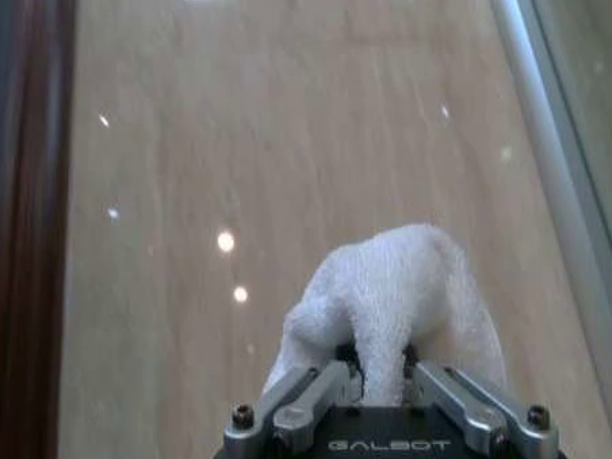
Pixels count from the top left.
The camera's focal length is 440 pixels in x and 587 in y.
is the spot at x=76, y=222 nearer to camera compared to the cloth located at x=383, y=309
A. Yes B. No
B.
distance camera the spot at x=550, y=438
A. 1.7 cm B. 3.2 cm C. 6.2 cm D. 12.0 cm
D.
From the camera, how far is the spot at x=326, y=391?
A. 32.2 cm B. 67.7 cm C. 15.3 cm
C.
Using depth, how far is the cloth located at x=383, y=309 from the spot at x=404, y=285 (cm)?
1.3 cm.
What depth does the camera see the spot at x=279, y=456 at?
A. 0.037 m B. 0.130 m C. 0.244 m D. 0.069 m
B.
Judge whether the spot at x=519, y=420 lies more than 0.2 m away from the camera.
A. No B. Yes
A.
